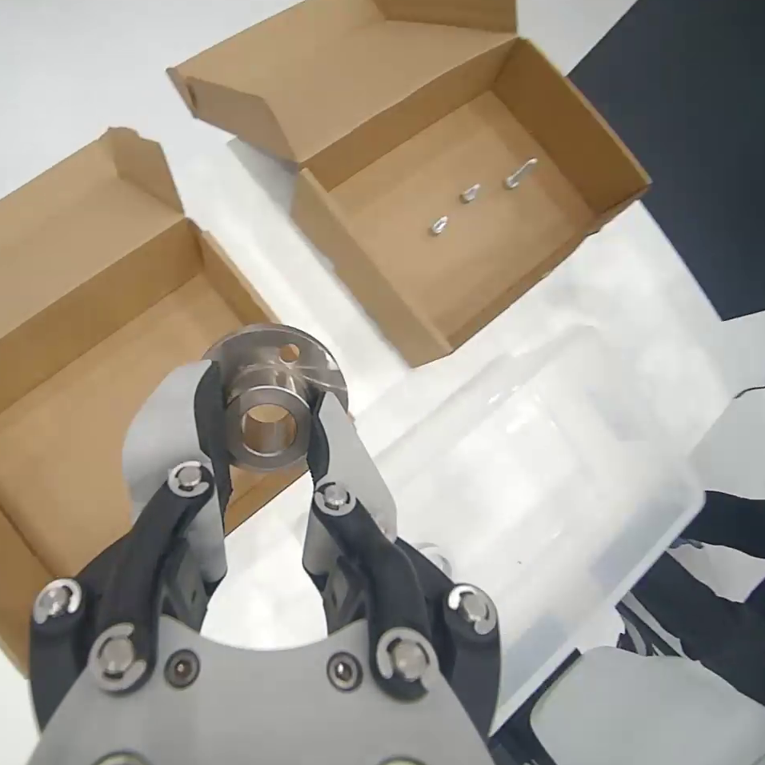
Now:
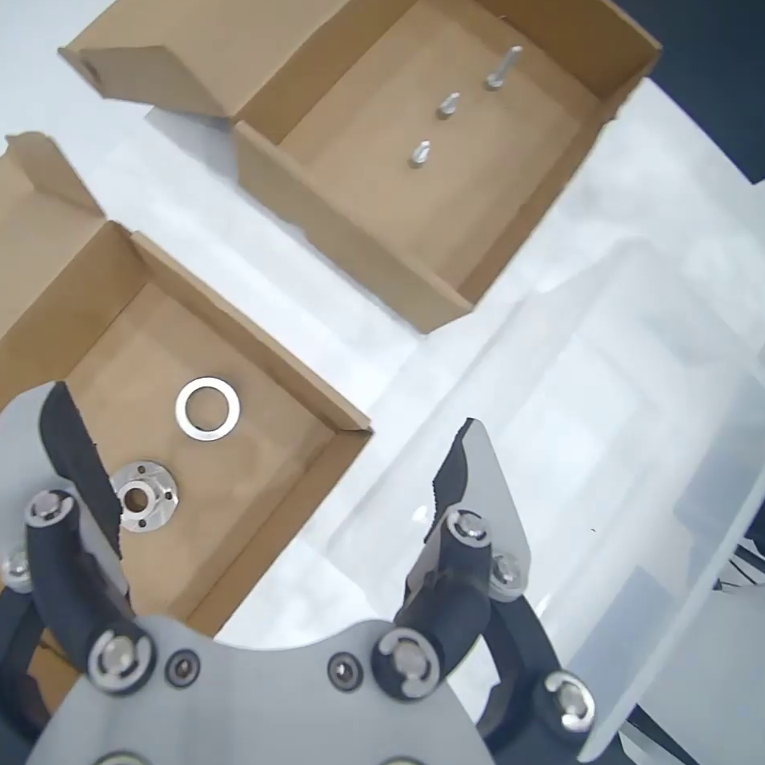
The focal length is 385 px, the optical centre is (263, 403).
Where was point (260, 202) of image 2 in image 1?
[304, 232]
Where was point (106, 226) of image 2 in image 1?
[182, 222]
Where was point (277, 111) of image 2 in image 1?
[335, 167]
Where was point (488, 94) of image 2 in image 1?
[504, 191]
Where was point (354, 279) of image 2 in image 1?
[366, 312]
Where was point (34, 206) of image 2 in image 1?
[117, 190]
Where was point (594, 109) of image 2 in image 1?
[588, 221]
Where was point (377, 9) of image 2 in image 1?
[430, 105]
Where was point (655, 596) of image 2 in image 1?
[565, 635]
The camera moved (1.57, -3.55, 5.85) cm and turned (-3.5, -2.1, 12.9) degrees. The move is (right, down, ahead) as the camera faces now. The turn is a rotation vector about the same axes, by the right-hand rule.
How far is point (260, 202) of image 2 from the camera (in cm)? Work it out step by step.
Same point in image 1: (304, 232)
Lens distortion: small
With the camera's turn undone = (304, 232) rotated by (3.5, 2.1, -12.9) degrees = (276, 196)
Parallax in x = 276 - 260 = 16 px
Pixels from centre = 276 - 263 = 13 px
Depth = (focal length · move right - pixels from centre · move ahead) / parallax = (385 · 1.57 - 13 · 5.85) / 16 = (604.45 - 76.05) / 16 = 528.4 / 16 = 33.0 cm
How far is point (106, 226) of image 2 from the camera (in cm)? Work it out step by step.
Same point in image 1: (182, 222)
Lens distortion: small
With the camera's turn undone = (182, 222) rotated by (3.5, 2.1, -12.9) degrees = (153, 216)
Parallax in x = 153 - 106 = 47 px
Pixels from centre = 153 - 263 = -110 px
Depth = (focal length · move right - pixels from centre · move ahead) / parallax = (385 · 1.57 - (-110) · 5.85) / 47 = (604.45 - (-643.5)) / 47 = 1247.95 / 47 = 26.6 cm
